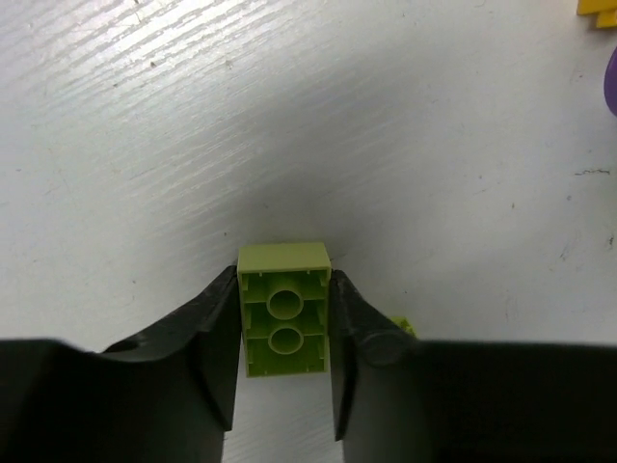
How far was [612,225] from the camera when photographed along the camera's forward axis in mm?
162

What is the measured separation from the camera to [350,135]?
0.135 metres

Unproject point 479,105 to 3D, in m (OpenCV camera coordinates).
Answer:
(0.064, -0.047, 0.135)

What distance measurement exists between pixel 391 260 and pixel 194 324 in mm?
93

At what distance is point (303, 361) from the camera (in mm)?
144

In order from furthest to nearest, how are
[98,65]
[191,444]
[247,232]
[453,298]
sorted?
1. [453,298]
2. [247,232]
3. [98,65]
4. [191,444]

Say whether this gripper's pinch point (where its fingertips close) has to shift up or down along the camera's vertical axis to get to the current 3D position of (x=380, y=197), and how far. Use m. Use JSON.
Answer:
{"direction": "up", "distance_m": 0.031}

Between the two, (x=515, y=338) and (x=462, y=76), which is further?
(x=515, y=338)

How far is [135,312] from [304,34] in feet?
0.398

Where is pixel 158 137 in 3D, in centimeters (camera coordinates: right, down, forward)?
(-4.8, -3.3, 12.8)

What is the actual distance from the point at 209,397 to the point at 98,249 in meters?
0.082

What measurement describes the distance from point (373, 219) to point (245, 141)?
5.7cm

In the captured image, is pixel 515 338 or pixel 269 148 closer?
pixel 269 148

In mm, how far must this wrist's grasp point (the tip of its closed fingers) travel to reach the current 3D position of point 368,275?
34

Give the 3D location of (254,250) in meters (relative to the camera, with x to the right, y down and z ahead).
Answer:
(-0.017, 0.006, 0.141)

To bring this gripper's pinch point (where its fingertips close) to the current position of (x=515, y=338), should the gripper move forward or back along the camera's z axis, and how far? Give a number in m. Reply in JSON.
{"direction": "forward", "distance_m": 0.031}

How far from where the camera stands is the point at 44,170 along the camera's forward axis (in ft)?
0.419

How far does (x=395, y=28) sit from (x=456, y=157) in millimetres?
51

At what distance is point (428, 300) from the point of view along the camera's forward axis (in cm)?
16.6

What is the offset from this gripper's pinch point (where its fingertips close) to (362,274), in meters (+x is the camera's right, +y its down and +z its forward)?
(0.030, -0.001, 0.008)

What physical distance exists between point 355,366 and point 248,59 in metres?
0.099

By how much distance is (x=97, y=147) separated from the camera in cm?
12.7

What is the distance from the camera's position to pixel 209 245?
0.145 meters

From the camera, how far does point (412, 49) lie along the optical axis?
12.6 centimetres

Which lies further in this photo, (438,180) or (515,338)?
(515,338)

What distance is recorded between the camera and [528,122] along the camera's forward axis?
14.0 cm

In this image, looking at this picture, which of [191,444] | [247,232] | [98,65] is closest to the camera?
[191,444]
